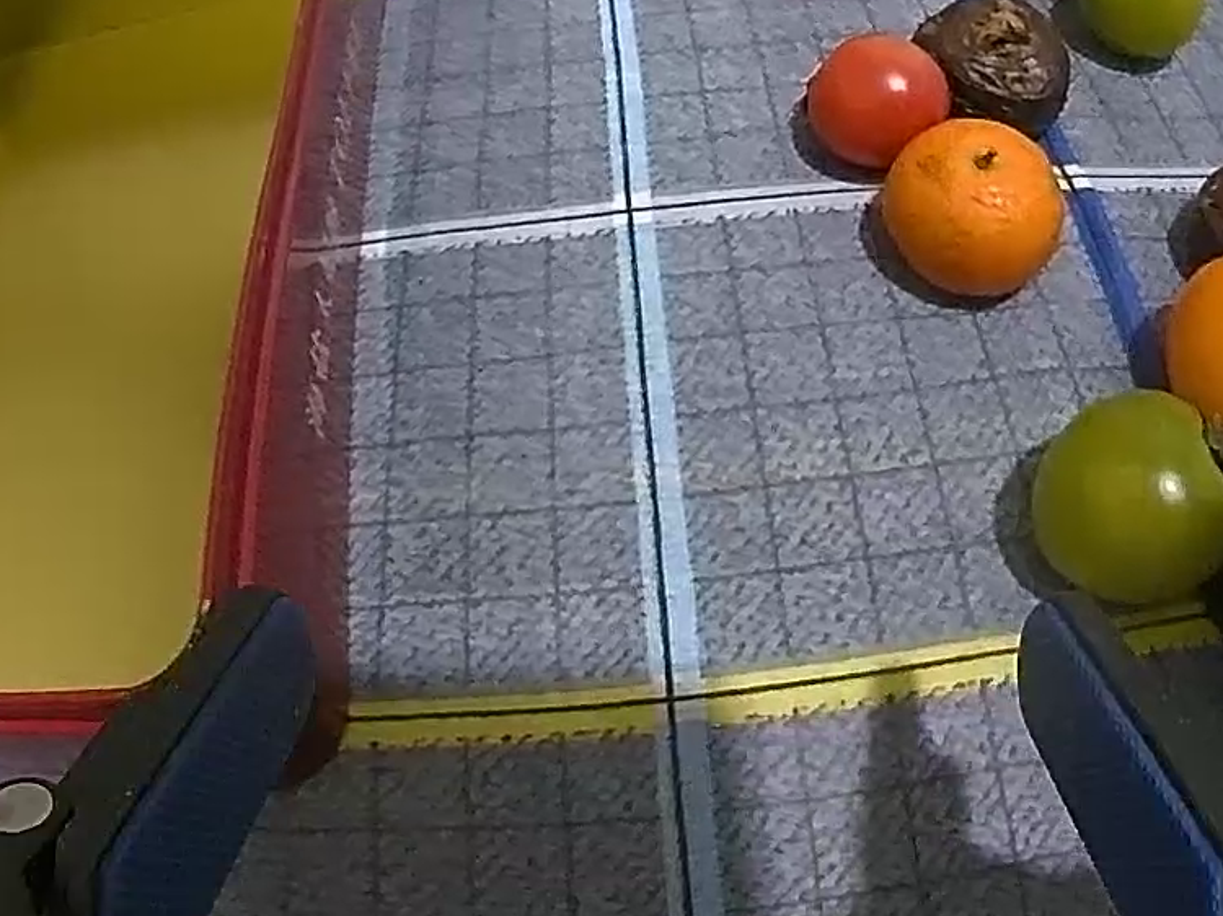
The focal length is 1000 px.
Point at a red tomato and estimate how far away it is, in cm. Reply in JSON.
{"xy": [881, 90], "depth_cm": 20.5}
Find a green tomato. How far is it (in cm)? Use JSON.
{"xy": [1134, 510], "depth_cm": 14.3}
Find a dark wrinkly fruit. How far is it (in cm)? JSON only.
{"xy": [998, 54], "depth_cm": 21.5}
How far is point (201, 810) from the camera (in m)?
0.074
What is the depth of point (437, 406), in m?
0.193
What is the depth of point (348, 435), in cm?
18.8
